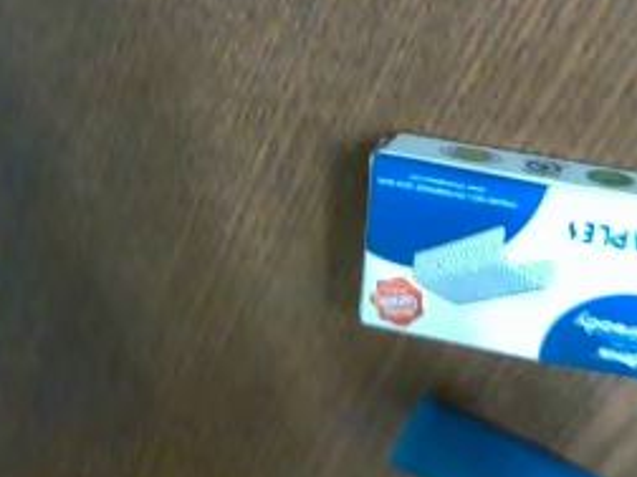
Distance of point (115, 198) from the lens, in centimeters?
17.2 centimeters.
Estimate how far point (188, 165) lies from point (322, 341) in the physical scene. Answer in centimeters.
4.2 centimeters.
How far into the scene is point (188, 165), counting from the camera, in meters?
0.162 meters.
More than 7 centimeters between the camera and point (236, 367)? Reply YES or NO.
YES.
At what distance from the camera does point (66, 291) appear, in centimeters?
18.6 centimeters.
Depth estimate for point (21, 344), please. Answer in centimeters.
19.6 centimeters.
